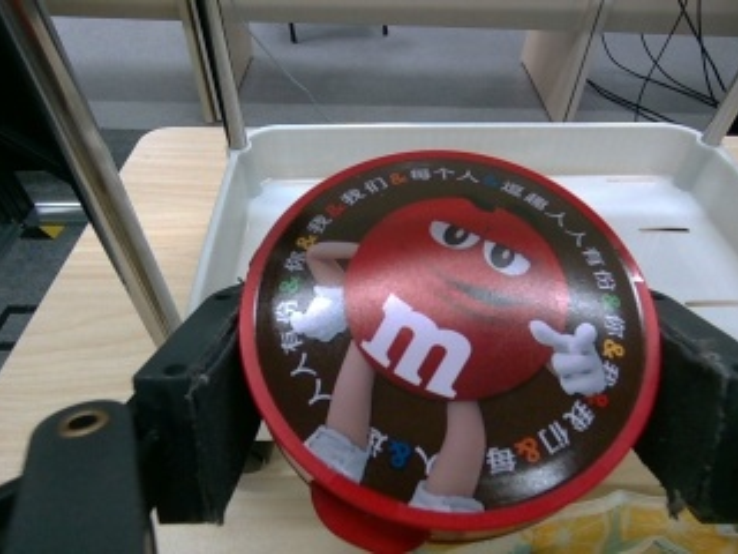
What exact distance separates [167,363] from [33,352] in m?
0.28

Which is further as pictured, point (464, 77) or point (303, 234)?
point (464, 77)

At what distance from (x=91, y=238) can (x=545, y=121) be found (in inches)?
66.96

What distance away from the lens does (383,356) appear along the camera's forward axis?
0.07 meters

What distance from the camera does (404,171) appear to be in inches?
3.75

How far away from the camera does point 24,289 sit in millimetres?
1188

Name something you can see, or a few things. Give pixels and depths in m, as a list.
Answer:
- round tin [450, 347]: 0.075 m

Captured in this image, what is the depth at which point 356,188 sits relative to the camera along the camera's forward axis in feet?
0.30

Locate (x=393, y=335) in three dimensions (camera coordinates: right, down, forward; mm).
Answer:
(4, 9, 77)

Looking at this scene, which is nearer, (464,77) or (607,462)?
(607,462)

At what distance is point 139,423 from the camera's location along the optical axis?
0.07 metres

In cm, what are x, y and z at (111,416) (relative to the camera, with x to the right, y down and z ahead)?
(-3.3, 1.8, 6.5)

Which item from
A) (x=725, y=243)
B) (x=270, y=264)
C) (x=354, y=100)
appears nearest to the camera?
(x=270, y=264)

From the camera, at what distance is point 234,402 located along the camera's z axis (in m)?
0.08

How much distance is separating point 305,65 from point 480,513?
2.15 metres

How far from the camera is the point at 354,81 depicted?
1.93 m

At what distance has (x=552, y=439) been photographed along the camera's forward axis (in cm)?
6.9

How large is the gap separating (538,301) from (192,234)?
0.33 metres
